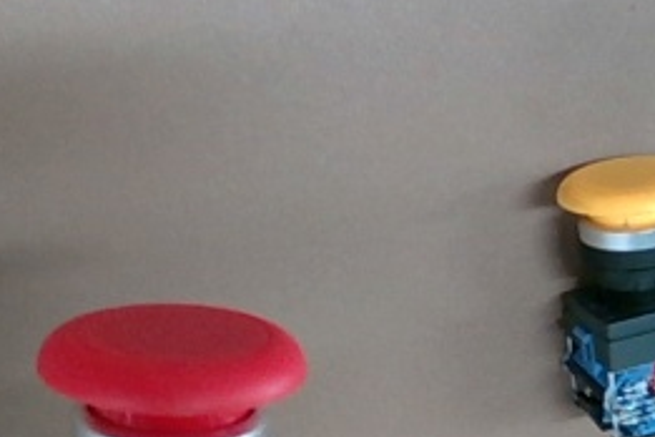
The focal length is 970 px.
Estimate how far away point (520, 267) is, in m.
0.29
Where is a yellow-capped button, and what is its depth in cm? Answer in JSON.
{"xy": [631, 192], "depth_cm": 26.2}
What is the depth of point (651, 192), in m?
0.26
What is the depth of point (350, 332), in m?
0.29
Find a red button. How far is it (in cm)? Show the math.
Location: (171, 375)
Edges: (41, 375), (304, 375)
Span in pixels = 304 - 41 = 263 px
Physical span ~ 3.7 cm
Distance = focal length * physical span / span in pixels = 970 * 3.7 / 263 = 13.6 cm
